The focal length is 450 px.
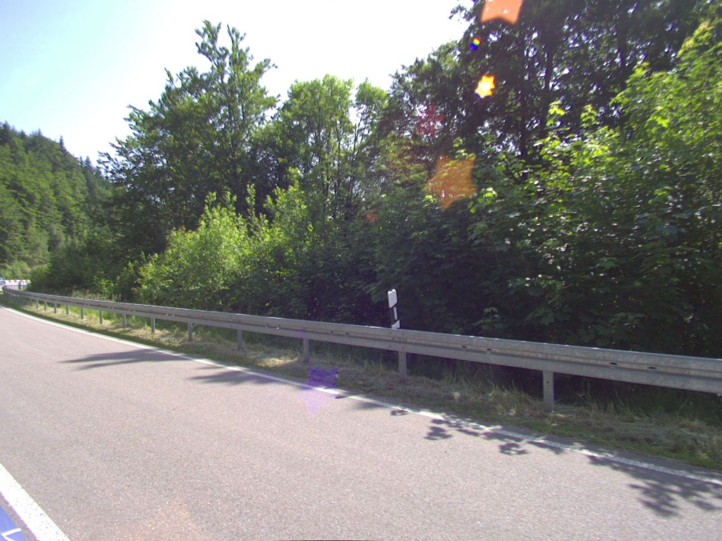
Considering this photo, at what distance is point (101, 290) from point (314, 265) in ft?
63.9

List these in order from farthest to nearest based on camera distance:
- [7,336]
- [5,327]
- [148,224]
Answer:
[148,224] → [5,327] → [7,336]

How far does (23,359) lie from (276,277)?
709 cm

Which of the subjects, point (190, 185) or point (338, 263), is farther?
point (190, 185)

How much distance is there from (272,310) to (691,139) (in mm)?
10465

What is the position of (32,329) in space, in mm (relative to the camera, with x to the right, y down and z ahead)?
(-10176, 1766, 13330)

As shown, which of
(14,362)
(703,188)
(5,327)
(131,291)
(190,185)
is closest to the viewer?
(703,188)

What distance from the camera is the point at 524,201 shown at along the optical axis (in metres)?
8.33

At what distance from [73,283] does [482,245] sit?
29417 millimetres

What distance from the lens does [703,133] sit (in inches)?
276

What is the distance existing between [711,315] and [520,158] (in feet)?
12.2

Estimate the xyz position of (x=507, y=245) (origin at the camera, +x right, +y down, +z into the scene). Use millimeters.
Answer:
(2628, -447, 8308)

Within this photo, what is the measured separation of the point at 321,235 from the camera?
14.2 metres

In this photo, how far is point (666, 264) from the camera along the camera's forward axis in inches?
275

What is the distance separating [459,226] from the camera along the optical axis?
836cm

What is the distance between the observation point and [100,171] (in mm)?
38921

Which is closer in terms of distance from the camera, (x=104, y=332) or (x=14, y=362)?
(x=14, y=362)

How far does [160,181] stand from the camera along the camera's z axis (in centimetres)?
3990

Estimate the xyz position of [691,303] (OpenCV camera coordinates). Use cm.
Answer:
(425, 41, 610)

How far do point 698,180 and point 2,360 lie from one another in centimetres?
1237

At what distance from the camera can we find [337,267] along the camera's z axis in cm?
1328

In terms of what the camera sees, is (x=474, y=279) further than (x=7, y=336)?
No

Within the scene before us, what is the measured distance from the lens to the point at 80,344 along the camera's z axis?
33.4 feet
